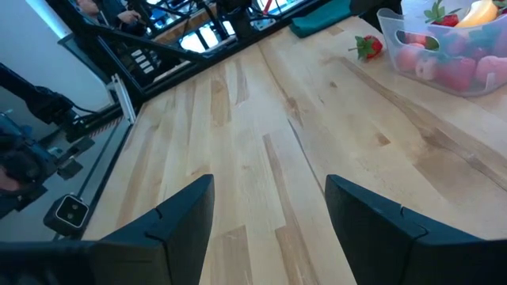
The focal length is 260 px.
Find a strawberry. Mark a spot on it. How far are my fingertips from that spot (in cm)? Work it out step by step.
Where the fingertips would meet: pixel (278, 186), depth: about 10.9 cm
Strawberry: pixel (368, 44), depth: about 39.2 cm
Ahead = object depth - fingertip depth = 39.2 - 10.9 = 28.3 cm
Right of the fingertips: about 16.5 cm
Down from the fingertips: about -16.8 cm
Total distance = sqrt(ahead^2 + right^2 + down^2) = sqrt(28.3^2 + 16.5^2 + (-16.8)^2) = 36.8 cm
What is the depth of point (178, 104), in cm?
62.5
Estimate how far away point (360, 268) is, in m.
0.082
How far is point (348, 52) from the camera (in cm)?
44.0
